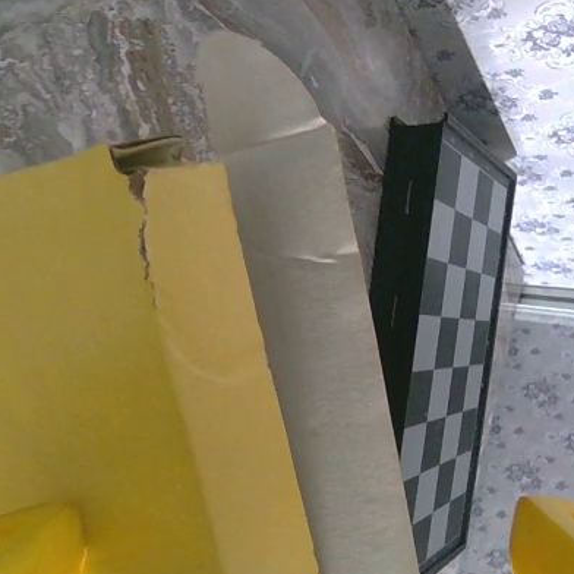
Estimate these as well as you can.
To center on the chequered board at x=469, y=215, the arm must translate right.
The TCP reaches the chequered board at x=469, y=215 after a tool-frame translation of 13.8 cm right, 5.1 cm down and 37.1 cm forward.
